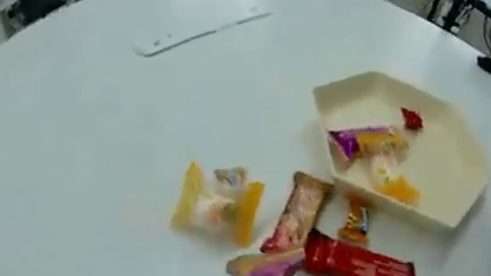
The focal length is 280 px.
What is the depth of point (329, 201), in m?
0.238
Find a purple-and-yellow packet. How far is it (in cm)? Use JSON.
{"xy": [353, 135], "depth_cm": 25.9}
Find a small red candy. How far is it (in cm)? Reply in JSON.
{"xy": [411, 119], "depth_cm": 29.4}
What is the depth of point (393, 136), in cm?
26.6
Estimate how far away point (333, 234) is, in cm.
21.9
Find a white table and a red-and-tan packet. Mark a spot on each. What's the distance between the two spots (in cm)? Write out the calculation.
White table: at (41, 155), depth ≈ 23.9 cm
Red-and-tan packet: at (296, 211), depth ≈ 21.6 cm
Difference across the image ≈ 29.3 cm
Depth difference = 23.9 - 21.6 = 2.3 cm
Total distance = sqrt(difference across the image^2 + depth difference^2) = sqrt(29.3^2 + 2.3^2) = 29.4 cm
